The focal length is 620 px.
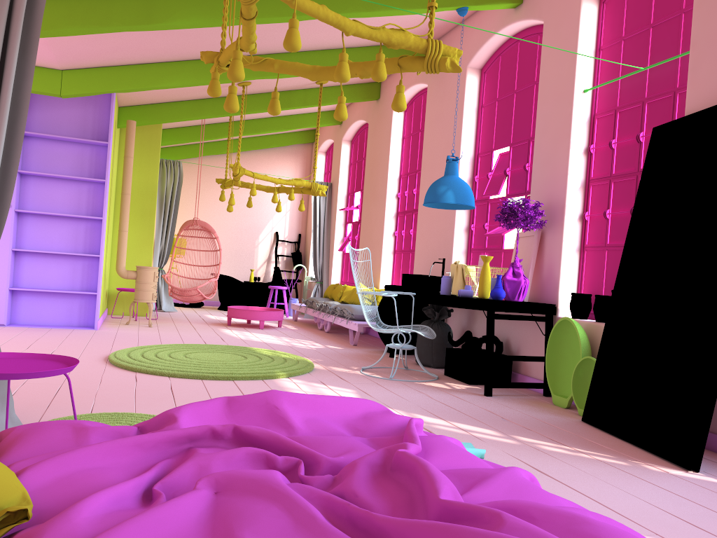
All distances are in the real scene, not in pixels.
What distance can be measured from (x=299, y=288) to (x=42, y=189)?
7.10m

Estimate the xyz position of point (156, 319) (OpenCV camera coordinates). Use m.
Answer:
(-3.14, 0.68, 9.64)

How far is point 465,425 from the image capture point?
4132 millimetres

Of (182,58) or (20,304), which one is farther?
(20,304)

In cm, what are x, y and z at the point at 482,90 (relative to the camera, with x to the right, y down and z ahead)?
(149, -222, 744)

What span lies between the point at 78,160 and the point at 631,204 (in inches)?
254

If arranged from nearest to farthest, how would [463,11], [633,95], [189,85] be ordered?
[633,95], [463,11], [189,85]

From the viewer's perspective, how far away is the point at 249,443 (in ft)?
6.18

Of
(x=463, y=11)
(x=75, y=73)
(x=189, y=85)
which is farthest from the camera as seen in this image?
(x=189, y=85)

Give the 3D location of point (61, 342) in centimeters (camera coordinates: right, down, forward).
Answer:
(-312, 69, 653)

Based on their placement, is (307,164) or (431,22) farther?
(307,164)

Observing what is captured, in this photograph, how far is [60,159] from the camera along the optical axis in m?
7.77

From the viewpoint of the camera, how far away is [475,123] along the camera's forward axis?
7494 millimetres

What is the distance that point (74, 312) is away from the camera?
7.88m

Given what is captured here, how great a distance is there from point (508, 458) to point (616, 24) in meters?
3.98

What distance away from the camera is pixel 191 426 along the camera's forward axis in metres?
2.05

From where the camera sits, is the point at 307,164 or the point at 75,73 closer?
the point at 75,73

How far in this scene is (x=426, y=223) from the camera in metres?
8.19

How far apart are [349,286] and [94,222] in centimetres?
379

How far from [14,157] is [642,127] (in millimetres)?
4495

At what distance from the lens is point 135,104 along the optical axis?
8932 mm

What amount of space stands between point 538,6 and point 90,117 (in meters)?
5.49

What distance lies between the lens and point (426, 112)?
27.6 feet
